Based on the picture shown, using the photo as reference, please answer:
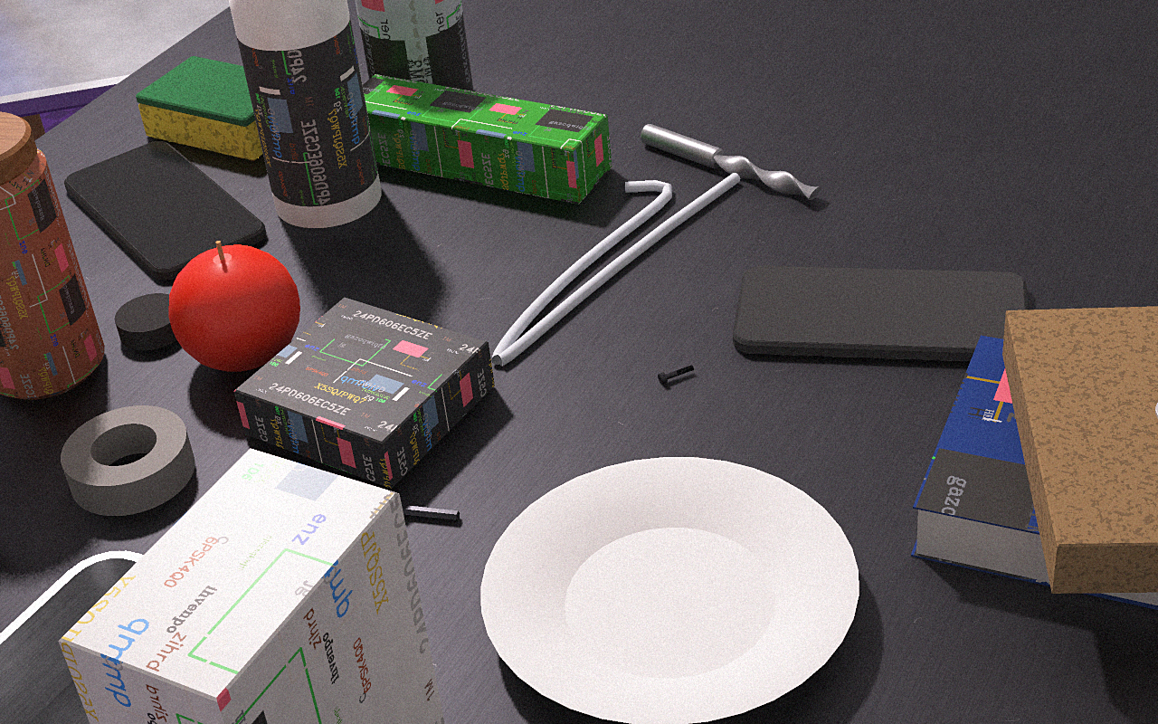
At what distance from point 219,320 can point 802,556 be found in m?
0.320

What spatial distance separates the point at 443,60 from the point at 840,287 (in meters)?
0.322

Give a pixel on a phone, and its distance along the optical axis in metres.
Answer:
(873, 311), 0.883 metres

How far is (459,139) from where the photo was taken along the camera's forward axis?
1.020 meters

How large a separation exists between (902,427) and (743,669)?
179 millimetres

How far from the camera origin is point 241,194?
105.0cm

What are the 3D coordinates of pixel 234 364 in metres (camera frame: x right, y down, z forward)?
(-0.176, 0.001, 0.879)

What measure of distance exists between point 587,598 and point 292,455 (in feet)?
0.609

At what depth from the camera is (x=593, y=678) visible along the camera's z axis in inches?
27.40

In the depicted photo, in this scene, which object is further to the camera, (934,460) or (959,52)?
(959,52)

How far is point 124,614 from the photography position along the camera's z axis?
1.697 feet

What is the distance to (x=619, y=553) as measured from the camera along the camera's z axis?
0.762 m

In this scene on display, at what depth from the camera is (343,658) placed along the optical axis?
544 millimetres

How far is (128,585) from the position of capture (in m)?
0.527

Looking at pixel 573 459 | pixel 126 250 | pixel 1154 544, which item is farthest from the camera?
pixel 126 250

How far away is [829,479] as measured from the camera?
796mm

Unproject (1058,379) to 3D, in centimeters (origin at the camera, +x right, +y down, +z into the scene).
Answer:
(21.0, 0.8, 75.0)

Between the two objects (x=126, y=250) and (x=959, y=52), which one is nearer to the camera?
(x=126, y=250)
